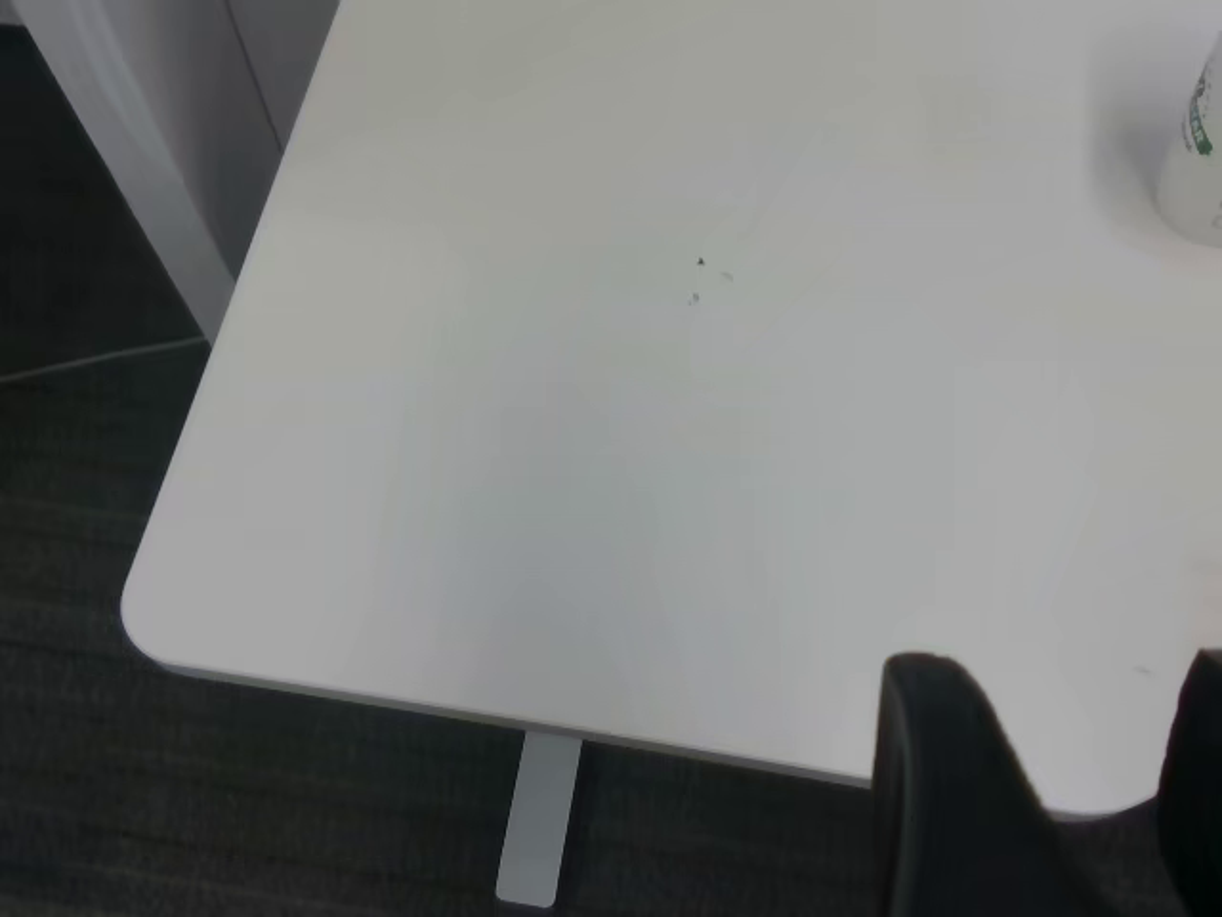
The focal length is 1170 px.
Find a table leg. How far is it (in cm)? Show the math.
Pixel: (531, 851)
Edges: (510, 815), (567, 825)
Apparent size = √((567 - 510)² + (825 - 815)²) = 58 px
Actual size ≈ 6.6 cm
Depth = focal length × actual size / apparent size = 1170 × 6.6 / 58 = 133.1 cm
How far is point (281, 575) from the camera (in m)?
0.505
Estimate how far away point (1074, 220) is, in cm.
58.2
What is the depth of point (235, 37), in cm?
106.4
